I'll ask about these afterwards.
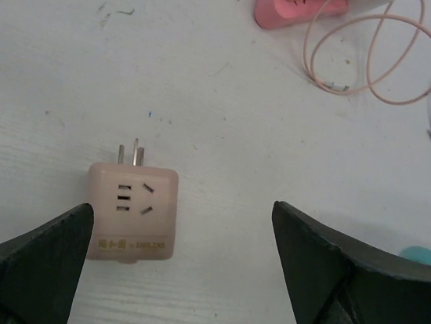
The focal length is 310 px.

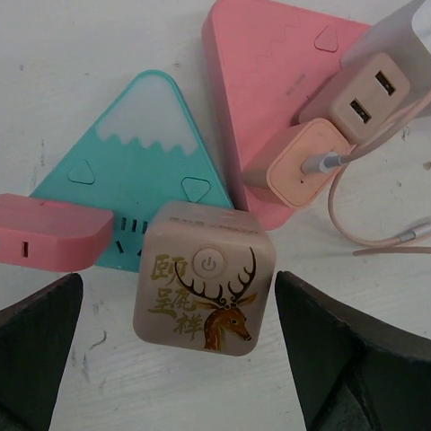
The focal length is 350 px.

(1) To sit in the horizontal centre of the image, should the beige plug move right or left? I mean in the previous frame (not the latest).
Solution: right
